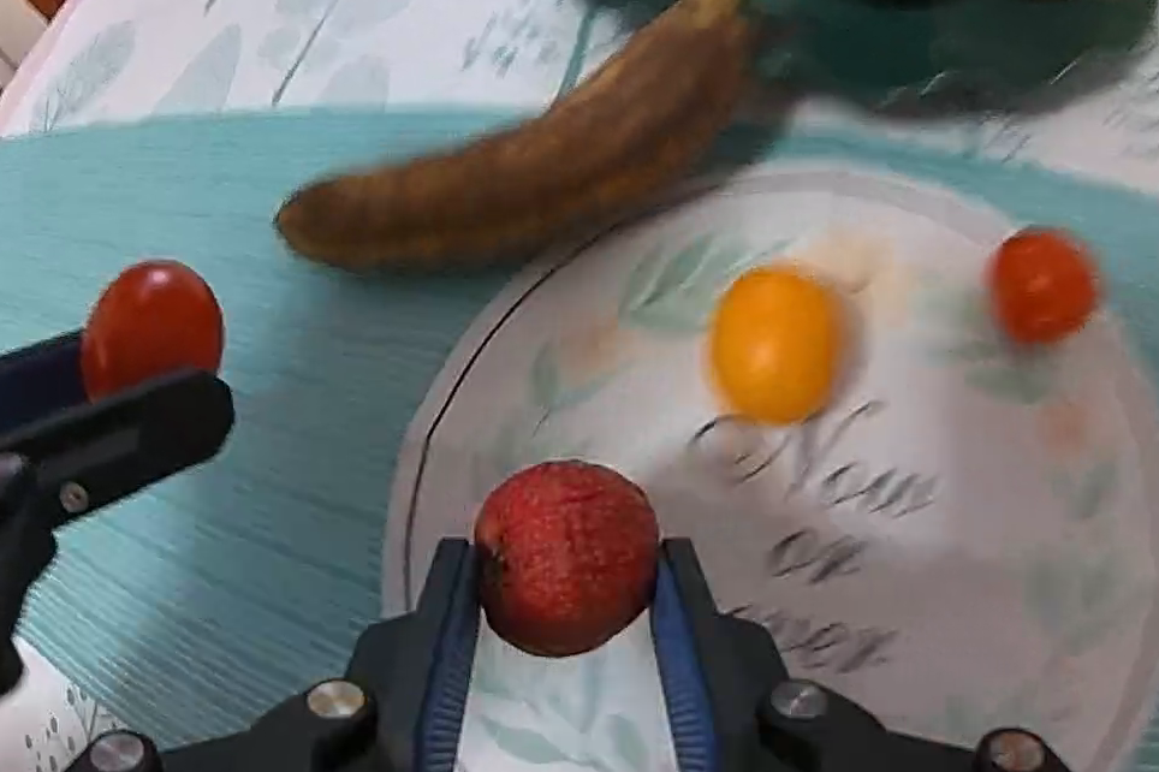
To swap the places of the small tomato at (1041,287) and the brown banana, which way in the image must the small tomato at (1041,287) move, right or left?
left
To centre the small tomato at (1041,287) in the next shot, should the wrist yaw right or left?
right
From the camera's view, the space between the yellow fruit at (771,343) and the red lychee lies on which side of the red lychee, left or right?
right
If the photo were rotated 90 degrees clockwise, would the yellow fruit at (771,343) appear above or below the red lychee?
below
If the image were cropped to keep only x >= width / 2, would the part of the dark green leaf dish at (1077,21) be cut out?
no
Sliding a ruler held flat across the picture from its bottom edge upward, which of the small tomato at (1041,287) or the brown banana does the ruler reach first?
the small tomato
